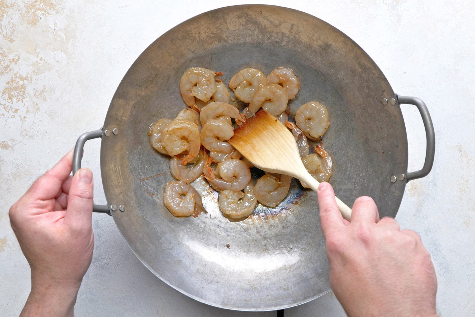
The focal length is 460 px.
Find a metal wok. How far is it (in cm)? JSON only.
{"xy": [281, 230], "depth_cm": 57.0}
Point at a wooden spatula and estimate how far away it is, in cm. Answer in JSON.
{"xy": [274, 150], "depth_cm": 55.1}
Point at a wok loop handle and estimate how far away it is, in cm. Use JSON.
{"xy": [428, 136], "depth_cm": 47.6}
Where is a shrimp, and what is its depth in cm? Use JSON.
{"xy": [227, 175], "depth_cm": 56.1}
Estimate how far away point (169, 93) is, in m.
0.56
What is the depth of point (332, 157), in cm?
57.6
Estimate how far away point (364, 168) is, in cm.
55.2
